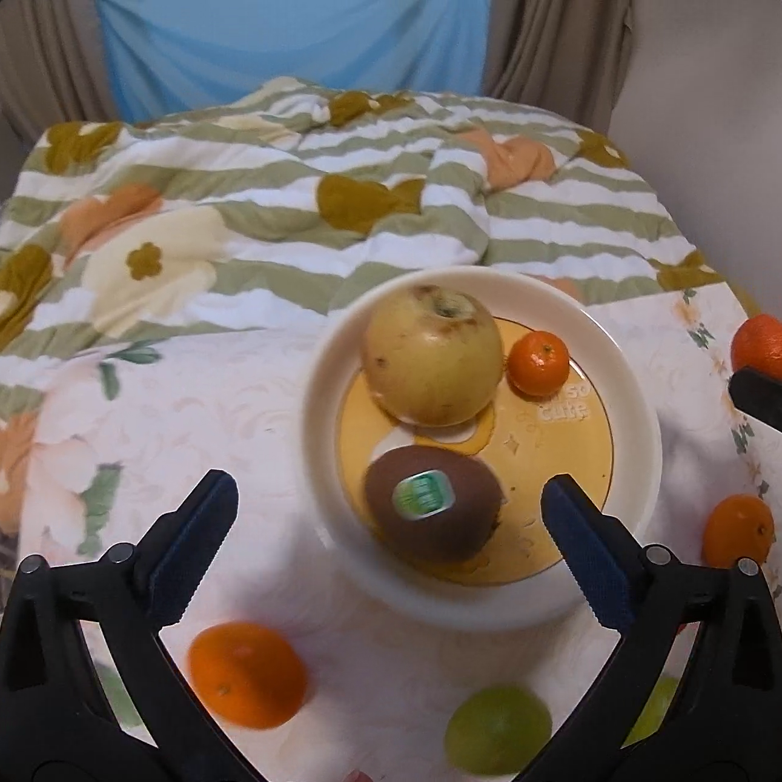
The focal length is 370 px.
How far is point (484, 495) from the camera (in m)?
0.15
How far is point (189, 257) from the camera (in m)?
0.51
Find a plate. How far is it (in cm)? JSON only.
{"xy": [555, 453], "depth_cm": 19.7}
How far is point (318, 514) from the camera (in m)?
0.15
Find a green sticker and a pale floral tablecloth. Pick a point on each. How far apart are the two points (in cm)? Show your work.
Green sticker: pixel (434, 511), depth ≈ 14.0 cm
Pale floral tablecloth: pixel (225, 411), depth ≈ 21.1 cm
Offset in the image plane ≈ 12.3 cm
Depth offset = 21.1 − 14.0 = 7.1 cm
Total distance = √(offset in the image plane² + depth offset²) = √(12.3² + 7.1²) = 14.2 cm
